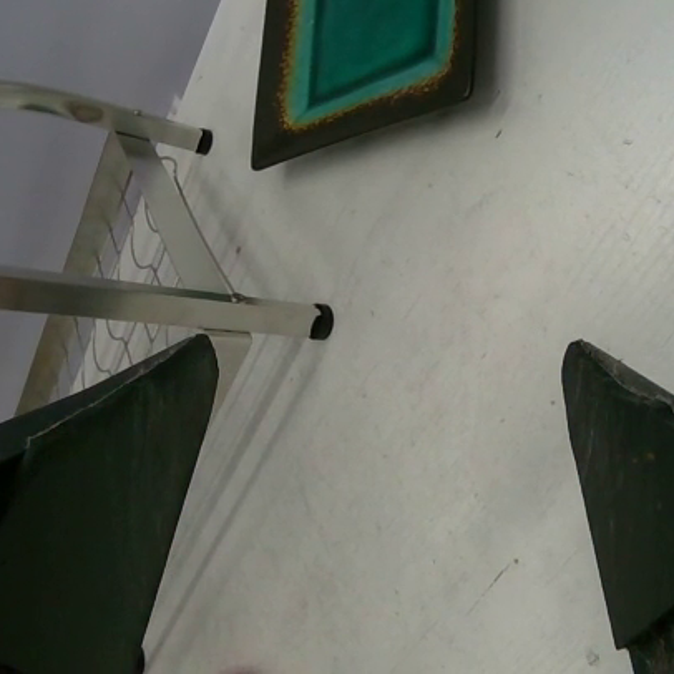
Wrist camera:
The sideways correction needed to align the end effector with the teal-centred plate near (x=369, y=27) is 1 inch left.
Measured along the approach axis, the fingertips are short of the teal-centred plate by 12 inches.
